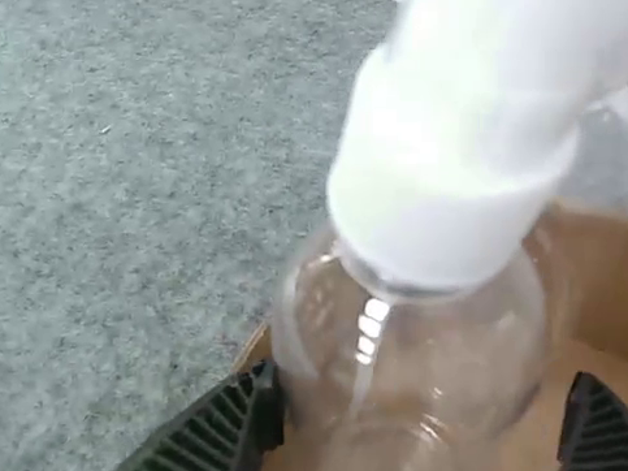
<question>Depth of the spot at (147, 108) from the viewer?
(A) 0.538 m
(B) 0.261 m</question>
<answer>B</answer>
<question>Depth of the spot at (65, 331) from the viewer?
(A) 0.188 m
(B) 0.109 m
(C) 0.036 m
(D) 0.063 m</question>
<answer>A</answer>
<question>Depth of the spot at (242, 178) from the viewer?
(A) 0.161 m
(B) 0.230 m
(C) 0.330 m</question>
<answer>B</answer>
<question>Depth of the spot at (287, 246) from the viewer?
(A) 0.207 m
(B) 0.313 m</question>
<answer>A</answer>
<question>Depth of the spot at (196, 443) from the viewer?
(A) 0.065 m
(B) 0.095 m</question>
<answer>B</answer>
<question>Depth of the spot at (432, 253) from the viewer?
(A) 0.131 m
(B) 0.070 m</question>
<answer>B</answer>
